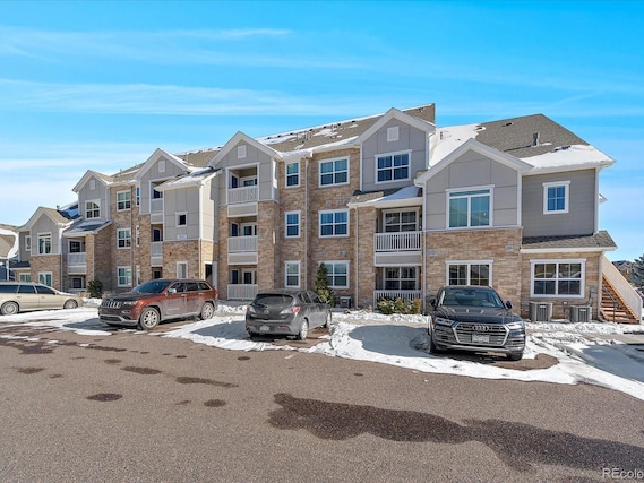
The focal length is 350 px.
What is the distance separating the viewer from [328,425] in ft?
15.7

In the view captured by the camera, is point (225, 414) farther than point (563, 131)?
No

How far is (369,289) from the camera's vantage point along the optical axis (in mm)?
18523

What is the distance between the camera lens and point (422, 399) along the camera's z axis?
585 centimetres

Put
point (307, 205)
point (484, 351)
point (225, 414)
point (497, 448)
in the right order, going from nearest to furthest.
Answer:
point (497, 448) → point (225, 414) → point (484, 351) → point (307, 205)

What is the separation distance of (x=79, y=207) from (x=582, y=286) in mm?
35078

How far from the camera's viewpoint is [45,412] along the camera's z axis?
505cm

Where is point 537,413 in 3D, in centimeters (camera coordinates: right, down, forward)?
(323, 259, 535)

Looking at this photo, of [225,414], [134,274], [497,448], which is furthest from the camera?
[134,274]

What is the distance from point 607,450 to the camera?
426 cm

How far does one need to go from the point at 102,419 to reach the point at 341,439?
336cm

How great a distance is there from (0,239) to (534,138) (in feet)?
177

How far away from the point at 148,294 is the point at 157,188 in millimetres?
11753

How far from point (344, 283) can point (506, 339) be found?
39.7 ft

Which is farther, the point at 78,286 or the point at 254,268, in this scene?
the point at 78,286

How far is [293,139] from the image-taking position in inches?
958

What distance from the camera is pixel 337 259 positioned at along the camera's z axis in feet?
66.0

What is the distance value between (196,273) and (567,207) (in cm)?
1972

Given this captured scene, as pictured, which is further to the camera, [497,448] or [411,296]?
[411,296]

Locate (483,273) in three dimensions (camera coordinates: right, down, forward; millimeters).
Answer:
(7198, 1407, 15789)

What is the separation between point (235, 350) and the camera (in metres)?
9.50

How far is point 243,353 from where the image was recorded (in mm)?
9108

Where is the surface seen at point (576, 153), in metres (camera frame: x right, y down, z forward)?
(11.84, -4.12, 16.60)
